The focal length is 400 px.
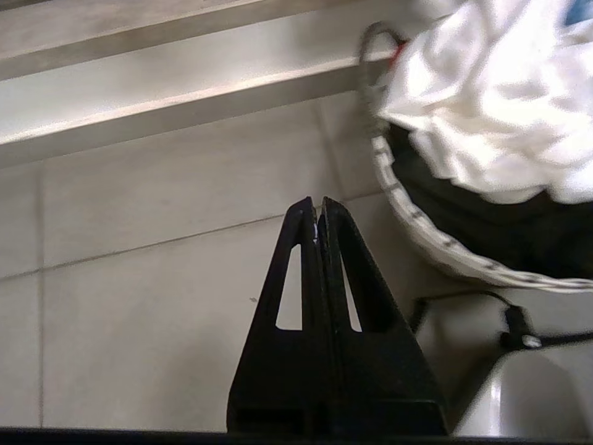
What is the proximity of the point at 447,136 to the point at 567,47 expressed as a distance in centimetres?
11.7

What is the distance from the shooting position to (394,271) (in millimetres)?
727

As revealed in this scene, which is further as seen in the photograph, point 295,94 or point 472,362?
point 295,94

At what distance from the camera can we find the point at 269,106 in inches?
32.96

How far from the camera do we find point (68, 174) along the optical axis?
0.82 meters

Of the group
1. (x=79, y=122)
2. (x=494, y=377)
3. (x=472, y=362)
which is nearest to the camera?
(x=494, y=377)

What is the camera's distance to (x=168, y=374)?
68.6cm

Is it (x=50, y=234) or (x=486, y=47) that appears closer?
(x=486, y=47)

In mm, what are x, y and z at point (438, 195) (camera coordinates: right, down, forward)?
(144, -28, 416)

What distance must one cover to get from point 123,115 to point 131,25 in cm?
22.6

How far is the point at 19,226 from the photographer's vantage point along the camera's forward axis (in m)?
0.79

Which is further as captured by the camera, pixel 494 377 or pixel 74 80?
pixel 74 80

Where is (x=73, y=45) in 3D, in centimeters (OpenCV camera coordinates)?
(-33.3, -26.4, 58.0)

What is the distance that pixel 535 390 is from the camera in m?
0.42

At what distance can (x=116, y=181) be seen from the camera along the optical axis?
80.9 centimetres

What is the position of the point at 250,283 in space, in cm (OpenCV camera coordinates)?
(-8.7, 11.1, 73.3)

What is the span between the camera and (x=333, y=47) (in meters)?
0.74

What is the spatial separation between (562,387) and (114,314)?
68.5cm

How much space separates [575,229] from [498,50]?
212 millimetres

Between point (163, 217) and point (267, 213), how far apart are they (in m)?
0.21

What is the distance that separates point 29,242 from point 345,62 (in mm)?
722

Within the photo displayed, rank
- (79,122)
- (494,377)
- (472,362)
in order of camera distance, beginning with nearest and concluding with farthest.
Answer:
(494,377) < (472,362) < (79,122)

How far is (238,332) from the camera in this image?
70.4 centimetres
